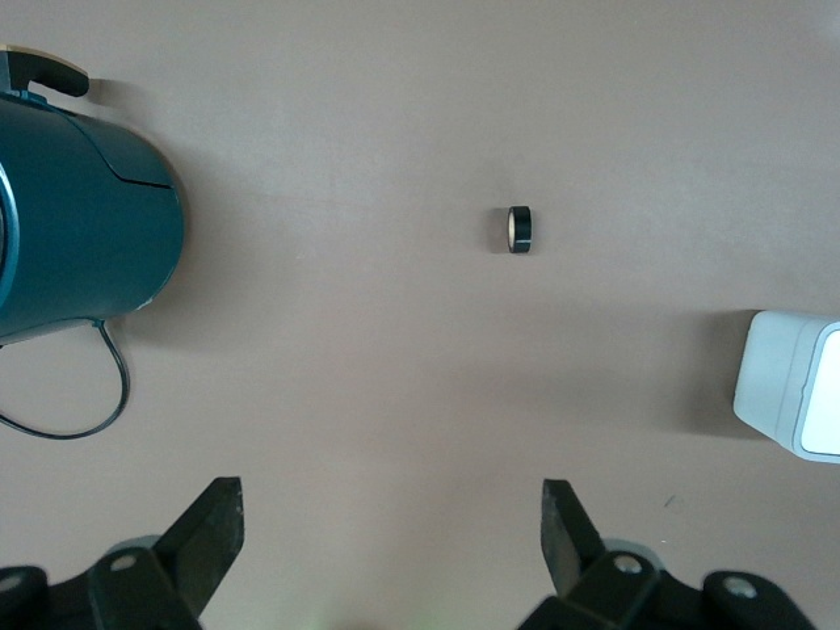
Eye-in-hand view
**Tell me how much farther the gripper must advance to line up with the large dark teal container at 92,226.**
roughly 11.1 in

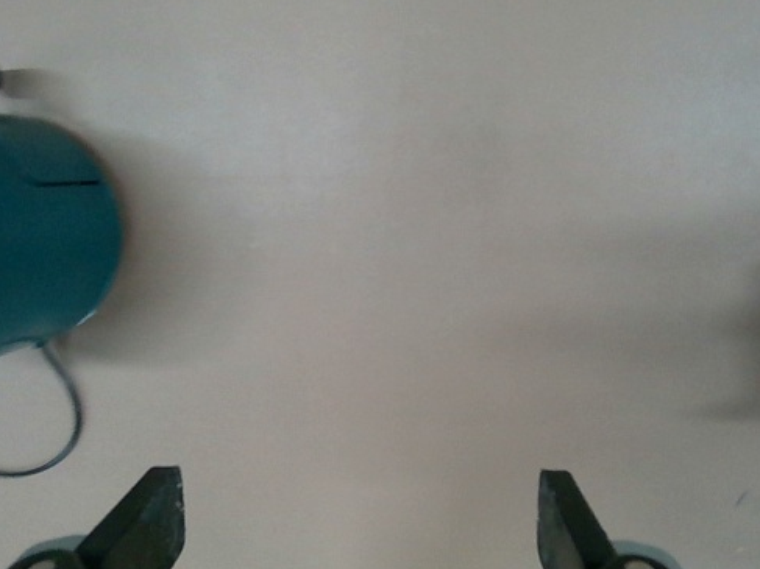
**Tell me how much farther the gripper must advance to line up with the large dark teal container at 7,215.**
roughly 12.0 in

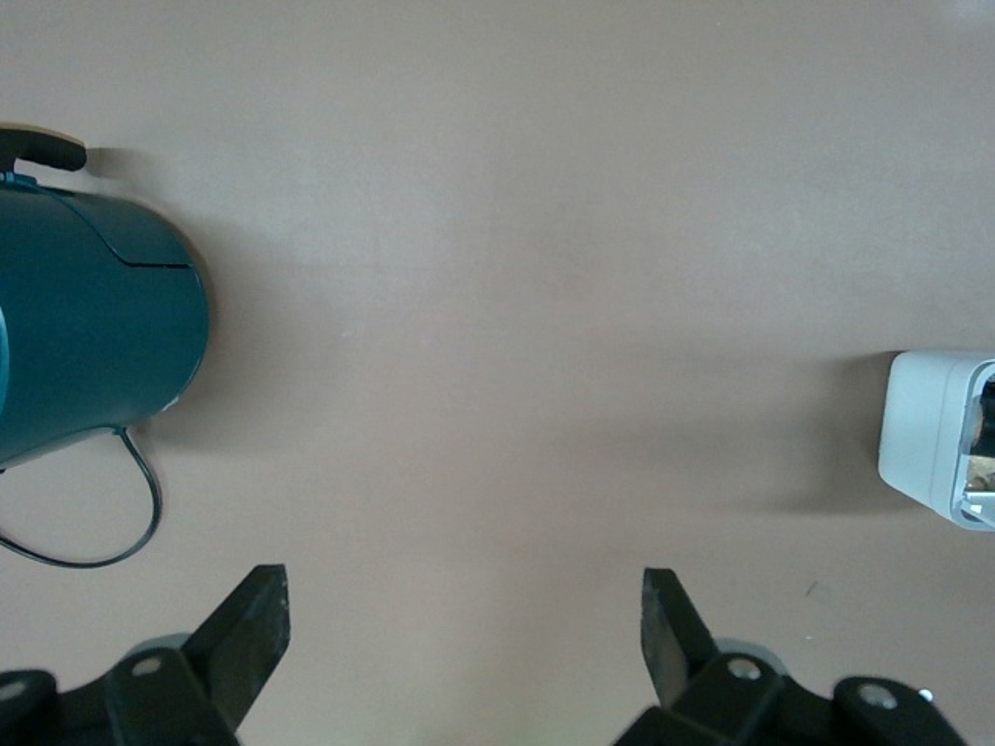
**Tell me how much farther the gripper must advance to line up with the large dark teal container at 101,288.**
roughly 11.8 in

